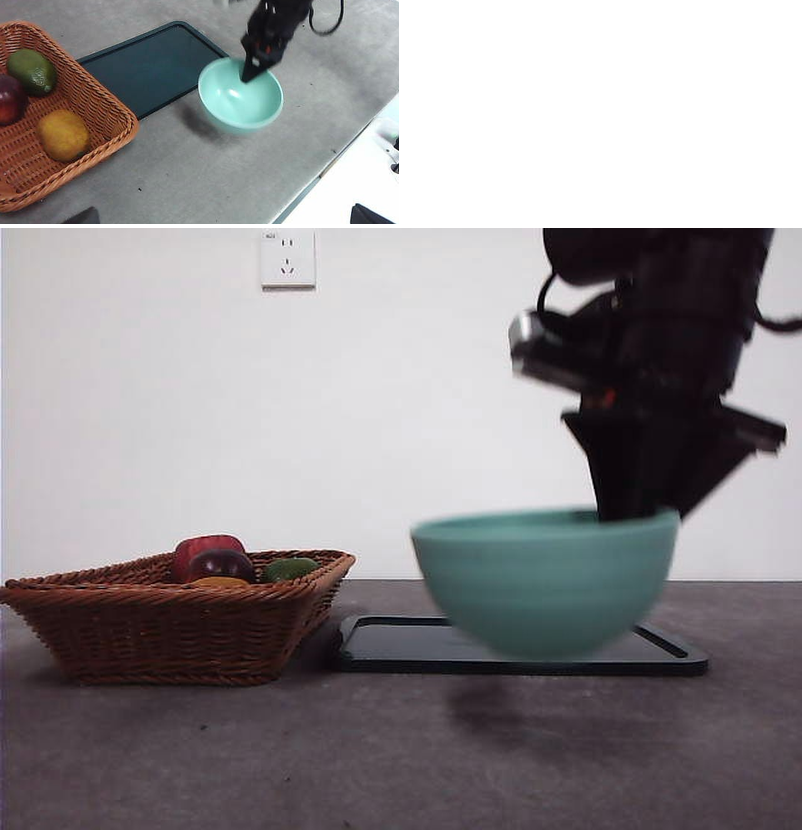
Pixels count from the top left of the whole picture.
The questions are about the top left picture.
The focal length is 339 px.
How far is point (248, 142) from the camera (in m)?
0.544
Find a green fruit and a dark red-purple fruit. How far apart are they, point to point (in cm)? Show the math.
Green fruit: pixel (33, 72), depth ~ 47.7 cm
Dark red-purple fruit: pixel (1, 99), depth ~ 43.8 cm
Gap across the image ~ 4.5 cm
Depth gap = 47.7 - 43.8 = 3.9 cm
Total distance = sqrt(gap across the image**2 + depth gap**2) = sqrt(4.5**2 + 3.9**2) = 6.0 cm
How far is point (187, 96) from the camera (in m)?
0.582
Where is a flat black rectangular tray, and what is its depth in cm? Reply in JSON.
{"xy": [154, 66], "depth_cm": 61.2}
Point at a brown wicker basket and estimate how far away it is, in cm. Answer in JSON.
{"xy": [124, 129], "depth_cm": 44.7}
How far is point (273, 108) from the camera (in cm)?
50.4
